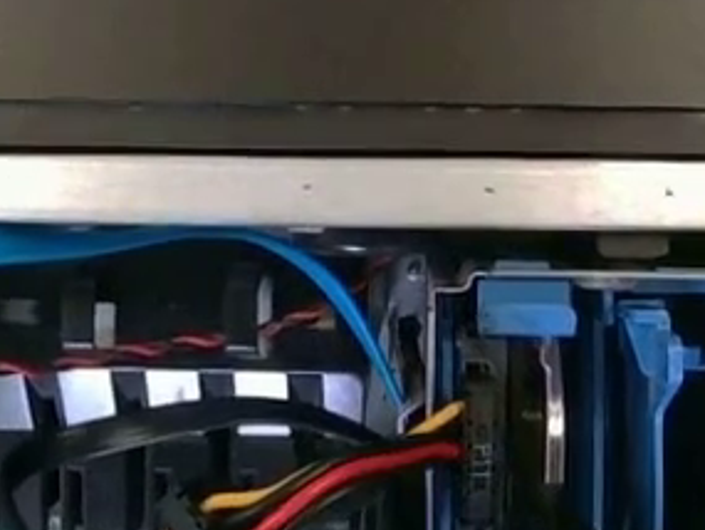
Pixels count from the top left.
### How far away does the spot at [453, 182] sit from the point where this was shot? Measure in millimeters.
152 mm

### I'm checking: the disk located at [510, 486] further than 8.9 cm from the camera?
Yes

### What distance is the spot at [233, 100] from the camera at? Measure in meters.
0.152 m

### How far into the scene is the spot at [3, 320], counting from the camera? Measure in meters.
0.231 m

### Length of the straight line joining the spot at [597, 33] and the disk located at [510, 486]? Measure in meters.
0.081 m

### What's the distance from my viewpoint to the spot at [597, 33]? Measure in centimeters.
14.8 cm

